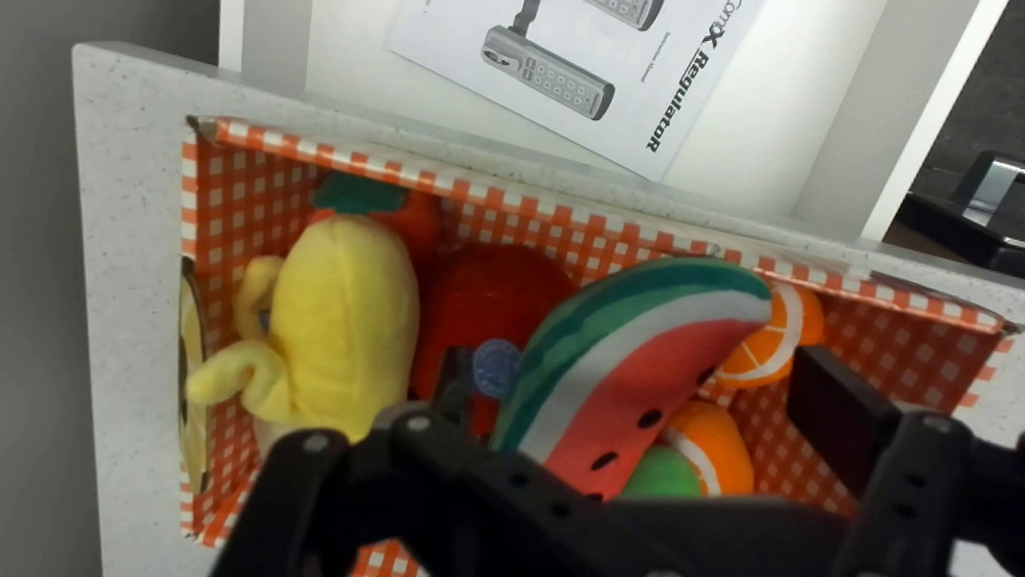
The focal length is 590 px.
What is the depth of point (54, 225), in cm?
38.3
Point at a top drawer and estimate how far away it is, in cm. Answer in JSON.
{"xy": [784, 119], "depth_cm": 41.1}
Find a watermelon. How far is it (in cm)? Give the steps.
Location: (629, 376)
Endpoints: (559, 305), (678, 407)
Size in the image = sqrt((678 - 559)**2 + (407 - 305)**2) = 157 px
Physical size ~ 4.6 cm
Depth = focal length * physical size / size in the image = 590 * 4.6 / 157 = 17.3 cm
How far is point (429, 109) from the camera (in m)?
0.422
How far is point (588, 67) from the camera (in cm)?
40.4
